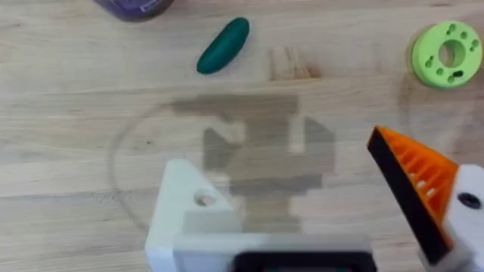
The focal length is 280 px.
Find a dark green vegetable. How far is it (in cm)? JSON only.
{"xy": [224, 45], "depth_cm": 37.3}
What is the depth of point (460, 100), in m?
0.417
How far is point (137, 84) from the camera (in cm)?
40.2
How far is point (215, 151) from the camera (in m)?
0.400
